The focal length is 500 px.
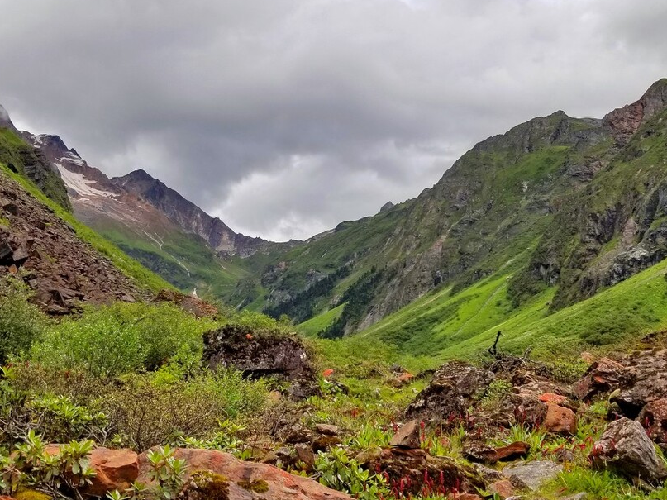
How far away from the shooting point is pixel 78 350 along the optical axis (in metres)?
17.7

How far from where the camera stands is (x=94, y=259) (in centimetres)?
5335

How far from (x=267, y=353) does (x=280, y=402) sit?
6.06 metres

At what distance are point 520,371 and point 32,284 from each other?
3185 centimetres

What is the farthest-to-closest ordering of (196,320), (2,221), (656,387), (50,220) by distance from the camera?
(50,220)
(2,221)
(196,320)
(656,387)

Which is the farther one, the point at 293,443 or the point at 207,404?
the point at 207,404

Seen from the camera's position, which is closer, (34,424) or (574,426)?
(34,424)

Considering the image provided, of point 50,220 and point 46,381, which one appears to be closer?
point 46,381

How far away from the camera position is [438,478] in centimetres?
729

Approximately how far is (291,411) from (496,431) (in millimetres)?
6014

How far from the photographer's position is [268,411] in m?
13.4

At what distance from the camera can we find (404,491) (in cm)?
707

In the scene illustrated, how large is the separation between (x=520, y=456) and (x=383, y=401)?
11.2 meters

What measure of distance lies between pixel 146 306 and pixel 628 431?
32.2 metres

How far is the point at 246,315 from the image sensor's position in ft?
104

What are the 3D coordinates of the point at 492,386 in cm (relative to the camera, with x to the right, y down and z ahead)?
(465, 402, 1492)

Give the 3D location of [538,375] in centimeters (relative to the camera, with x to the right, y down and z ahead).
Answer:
(742, 457, 1849)

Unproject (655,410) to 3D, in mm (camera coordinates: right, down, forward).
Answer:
(5572, 2781, 8883)

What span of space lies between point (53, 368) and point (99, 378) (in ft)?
5.18

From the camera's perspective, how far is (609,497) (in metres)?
6.66

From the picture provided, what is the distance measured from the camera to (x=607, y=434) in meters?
8.04

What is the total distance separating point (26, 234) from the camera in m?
44.9

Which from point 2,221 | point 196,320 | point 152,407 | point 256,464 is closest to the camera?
point 256,464
